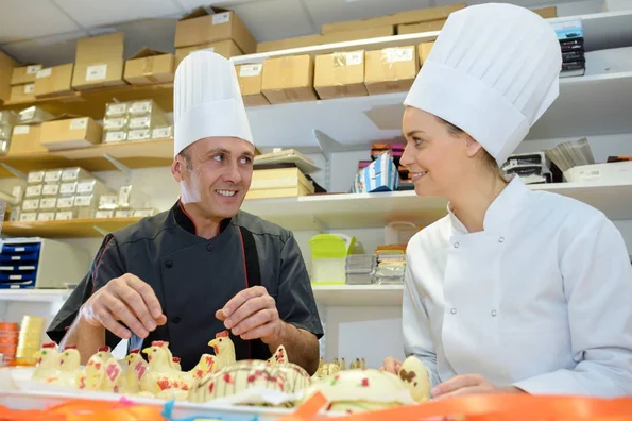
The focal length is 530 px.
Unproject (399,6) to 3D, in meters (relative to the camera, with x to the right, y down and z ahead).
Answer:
(0.47, -1.13, 2.96)

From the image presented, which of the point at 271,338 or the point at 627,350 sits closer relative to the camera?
the point at 627,350

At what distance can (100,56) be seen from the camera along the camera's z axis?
318 centimetres

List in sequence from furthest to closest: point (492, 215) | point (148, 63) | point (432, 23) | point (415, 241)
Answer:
point (148, 63) > point (432, 23) > point (415, 241) > point (492, 215)

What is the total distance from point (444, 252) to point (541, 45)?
19.9 inches

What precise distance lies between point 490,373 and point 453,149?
1.53 ft

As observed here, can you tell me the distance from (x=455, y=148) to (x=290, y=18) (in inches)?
88.8

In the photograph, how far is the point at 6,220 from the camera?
3.24 m

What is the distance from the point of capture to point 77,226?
10.2 ft

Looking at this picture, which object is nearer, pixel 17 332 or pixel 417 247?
pixel 417 247

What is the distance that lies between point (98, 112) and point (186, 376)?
3069 mm

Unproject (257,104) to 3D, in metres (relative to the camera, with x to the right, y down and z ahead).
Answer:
(-0.28, -0.51, 2.58)

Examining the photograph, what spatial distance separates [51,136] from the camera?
3066 millimetres

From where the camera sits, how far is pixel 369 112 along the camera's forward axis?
8.27 ft

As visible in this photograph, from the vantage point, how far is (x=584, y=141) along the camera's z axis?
84.7 inches

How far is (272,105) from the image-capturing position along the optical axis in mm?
2571

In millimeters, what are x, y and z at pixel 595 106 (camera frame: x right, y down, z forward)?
(1216, -451, 2315)

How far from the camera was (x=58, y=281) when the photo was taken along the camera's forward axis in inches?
122

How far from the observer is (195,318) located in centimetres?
145

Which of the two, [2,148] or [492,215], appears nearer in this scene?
[492,215]

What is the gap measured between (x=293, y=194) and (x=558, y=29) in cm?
133

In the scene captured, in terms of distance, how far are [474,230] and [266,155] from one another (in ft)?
5.10

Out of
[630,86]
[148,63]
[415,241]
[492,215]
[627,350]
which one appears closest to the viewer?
[627,350]
